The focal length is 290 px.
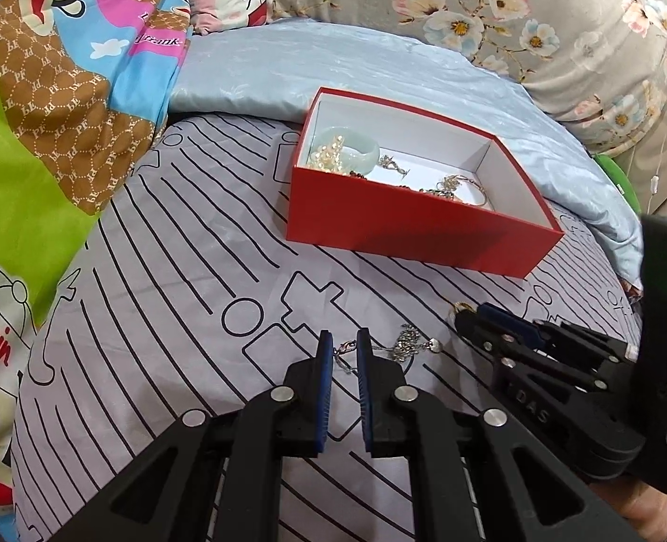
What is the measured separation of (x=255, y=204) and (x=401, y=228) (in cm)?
11.9

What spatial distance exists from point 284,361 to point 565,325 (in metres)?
0.18

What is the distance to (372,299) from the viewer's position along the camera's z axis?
0.20 meters

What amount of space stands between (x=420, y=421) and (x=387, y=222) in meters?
0.15

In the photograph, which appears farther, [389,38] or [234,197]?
[389,38]

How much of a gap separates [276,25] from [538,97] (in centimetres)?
102.5

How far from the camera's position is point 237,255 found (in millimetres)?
196

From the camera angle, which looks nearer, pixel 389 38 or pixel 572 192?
pixel 572 192

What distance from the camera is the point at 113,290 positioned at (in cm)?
15.7

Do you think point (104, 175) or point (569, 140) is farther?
point (569, 140)

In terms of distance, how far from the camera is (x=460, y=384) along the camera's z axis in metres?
0.17

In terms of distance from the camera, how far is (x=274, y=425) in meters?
0.07

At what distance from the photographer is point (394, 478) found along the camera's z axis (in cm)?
13.0

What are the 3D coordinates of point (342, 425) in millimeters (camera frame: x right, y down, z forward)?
(4, 86, 145)

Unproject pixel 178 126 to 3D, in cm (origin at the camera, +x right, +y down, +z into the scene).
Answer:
(-19.3, -17.5, 28.8)

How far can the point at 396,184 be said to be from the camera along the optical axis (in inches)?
11.39

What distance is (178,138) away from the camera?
272mm

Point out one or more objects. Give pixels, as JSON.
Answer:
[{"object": "fine silver chain", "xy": [407, 346]}]
